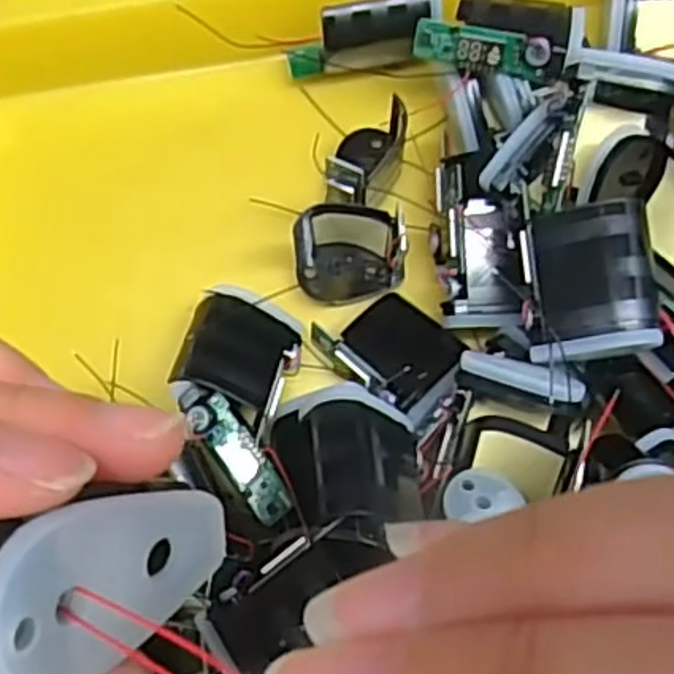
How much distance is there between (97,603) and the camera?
0.341 ft

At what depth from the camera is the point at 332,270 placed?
306 mm

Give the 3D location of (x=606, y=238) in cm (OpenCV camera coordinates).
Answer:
(7.5, -2.7, 24.9)

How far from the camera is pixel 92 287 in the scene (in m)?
0.317

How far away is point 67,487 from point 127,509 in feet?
0.034

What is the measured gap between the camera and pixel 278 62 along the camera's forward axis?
1.063ft

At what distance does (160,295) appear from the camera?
0.320m

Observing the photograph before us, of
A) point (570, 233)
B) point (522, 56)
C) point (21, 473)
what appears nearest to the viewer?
point (21, 473)

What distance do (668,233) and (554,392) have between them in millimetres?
58

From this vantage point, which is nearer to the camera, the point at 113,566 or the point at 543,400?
the point at 113,566

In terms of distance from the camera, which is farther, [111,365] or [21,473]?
[111,365]

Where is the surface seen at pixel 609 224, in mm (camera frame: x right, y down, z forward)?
(76, -31, 249)

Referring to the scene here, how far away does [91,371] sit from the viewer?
294 mm

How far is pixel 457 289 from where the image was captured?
28.6 centimetres

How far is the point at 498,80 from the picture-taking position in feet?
0.974

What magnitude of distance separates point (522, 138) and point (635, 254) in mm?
51

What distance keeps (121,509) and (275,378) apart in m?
0.176

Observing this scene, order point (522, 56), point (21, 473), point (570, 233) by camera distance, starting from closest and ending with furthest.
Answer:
point (21, 473) < point (570, 233) < point (522, 56)

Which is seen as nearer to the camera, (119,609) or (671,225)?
(119,609)

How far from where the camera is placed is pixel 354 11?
0.294 meters

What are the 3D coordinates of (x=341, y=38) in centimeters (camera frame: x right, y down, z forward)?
(0.1, -9.9, 29.8)

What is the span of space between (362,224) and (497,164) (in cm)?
4.9

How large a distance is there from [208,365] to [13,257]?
9.2 cm
